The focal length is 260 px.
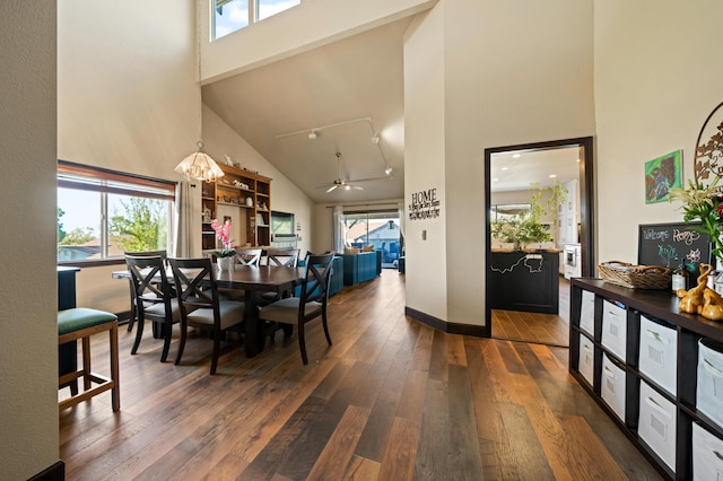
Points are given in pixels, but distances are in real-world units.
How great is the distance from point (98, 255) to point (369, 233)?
7218 millimetres

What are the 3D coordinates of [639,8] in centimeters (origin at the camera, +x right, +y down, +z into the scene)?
(209, -174, 192)

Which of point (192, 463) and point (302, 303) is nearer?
point (192, 463)

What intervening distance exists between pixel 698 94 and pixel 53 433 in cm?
369

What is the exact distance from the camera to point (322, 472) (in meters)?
1.16

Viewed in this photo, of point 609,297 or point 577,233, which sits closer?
point 609,297

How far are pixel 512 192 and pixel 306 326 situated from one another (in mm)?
7287

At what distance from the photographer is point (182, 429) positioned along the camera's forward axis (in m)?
1.43

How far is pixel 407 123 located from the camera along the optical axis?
11.3 ft

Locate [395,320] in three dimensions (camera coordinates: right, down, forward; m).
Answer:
(0.45, 1.03, 3.32)

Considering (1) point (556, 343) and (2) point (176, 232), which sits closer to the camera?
(1) point (556, 343)

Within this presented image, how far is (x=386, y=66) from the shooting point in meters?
3.99

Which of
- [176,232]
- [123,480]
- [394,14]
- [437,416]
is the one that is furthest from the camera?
[176,232]

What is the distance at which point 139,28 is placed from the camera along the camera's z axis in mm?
3525

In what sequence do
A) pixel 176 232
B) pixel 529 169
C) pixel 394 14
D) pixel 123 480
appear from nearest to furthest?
pixel 123 480
pixel 394 14
pixel 176 232
pixel 529 169

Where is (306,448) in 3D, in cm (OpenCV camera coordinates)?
(-28, 106, 130)

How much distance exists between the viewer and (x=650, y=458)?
1.20 metres

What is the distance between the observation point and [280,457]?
1247 mm

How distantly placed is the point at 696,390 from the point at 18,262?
271cm

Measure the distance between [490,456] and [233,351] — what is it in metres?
2.17

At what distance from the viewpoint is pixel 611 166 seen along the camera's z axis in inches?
90.5

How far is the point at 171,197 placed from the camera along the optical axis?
406 cm

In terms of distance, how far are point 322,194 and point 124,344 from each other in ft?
22.1
